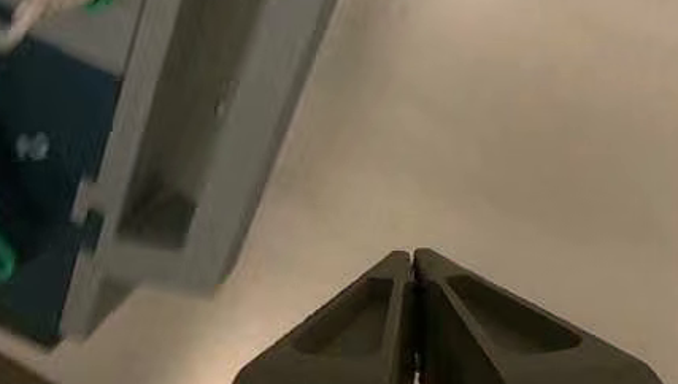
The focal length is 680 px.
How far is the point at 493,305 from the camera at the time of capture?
10.6cm

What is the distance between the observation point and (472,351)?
91mm

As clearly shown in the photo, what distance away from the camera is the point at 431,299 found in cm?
11.7

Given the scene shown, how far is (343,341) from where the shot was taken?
0.096 m

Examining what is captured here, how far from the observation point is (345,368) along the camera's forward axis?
85mm

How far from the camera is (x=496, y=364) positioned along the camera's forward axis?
8.4 centimetres

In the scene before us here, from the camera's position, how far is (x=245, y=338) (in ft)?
1.059

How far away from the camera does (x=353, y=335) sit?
0.097 metres

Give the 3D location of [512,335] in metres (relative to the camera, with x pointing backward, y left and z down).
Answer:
(-0.095, -0.025, 0.020)

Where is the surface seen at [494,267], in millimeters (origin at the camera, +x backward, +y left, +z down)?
(-280, -65, 31)

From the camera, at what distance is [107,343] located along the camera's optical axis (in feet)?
1.128
